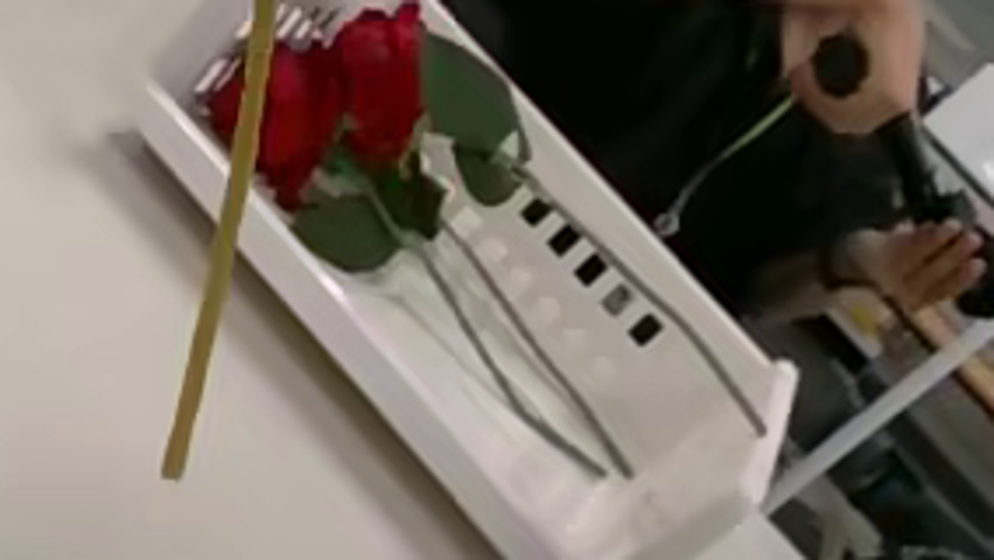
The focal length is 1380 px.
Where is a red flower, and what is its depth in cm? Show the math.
Location: (379, 61)
Opposite edges: (379, 12), (379, 162)
Apparent span = 162 - 12 = 150 px
True span ≈ 8.3 cm
Depth = focal length * true span / apparent span = 1380 * 8.3 / 150 = 76.4 cm
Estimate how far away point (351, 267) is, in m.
0.744
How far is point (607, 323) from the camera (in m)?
0.854
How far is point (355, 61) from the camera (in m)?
0.745
